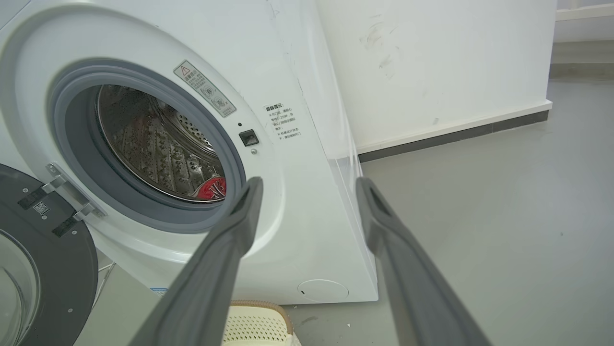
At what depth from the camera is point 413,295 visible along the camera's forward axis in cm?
6.1

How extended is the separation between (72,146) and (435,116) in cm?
101.6

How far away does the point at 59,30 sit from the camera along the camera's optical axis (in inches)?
10.92

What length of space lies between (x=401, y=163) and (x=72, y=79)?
94.3 centimetres

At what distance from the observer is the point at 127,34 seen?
0.271 m

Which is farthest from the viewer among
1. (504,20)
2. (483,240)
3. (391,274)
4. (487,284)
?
(504,20)

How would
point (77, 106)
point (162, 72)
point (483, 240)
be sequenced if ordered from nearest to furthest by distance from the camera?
point (162, 72) → point (77, 106) → point (483, 240)

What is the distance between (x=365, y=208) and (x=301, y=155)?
229 millimetres

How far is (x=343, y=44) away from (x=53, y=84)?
2.392ft

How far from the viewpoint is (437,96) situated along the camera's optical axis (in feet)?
2.694

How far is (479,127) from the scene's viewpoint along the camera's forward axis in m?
0.859

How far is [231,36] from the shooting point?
244 millimetres

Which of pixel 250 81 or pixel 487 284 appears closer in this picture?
pixel 250 81

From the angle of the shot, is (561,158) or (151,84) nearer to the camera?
(151,84)

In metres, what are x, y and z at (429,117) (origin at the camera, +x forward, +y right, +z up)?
(0.868, 0.461, 0.193)

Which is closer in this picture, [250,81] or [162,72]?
[250,81]

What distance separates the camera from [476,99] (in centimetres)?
80.8

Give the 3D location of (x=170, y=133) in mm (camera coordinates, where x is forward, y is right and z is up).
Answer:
(790, -451, 119)

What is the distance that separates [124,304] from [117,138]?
68.0 cm

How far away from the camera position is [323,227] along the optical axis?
0.401 meters

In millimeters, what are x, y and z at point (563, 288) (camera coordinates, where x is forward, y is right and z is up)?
(439, 521, -241)

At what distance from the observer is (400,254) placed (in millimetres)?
72

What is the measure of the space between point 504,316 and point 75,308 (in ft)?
2.803
